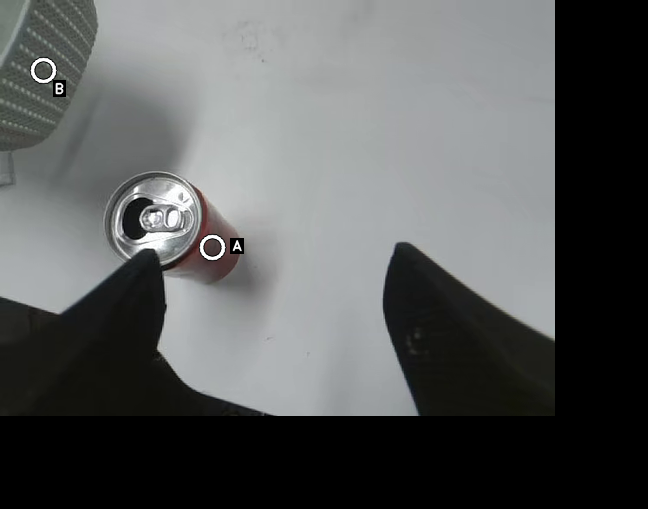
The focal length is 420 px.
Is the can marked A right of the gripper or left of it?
left
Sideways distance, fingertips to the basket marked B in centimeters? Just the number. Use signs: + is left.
13.4
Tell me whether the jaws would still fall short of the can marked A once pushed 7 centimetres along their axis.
Yes.
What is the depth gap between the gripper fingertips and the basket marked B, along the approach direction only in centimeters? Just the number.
16.7
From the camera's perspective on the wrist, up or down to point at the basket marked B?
up
